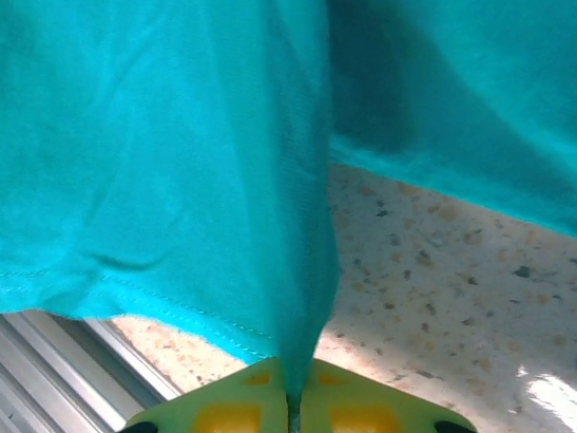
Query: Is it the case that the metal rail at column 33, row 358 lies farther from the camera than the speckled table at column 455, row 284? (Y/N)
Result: Y
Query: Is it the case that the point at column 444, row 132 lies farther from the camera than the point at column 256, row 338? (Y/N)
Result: N
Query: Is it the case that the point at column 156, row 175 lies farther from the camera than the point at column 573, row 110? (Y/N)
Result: Y
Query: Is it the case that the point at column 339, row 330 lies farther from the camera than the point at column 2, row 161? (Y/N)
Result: N
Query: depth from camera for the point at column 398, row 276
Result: 10.0 centimeters
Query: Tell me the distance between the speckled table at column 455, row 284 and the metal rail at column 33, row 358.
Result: 19.2 centimeters
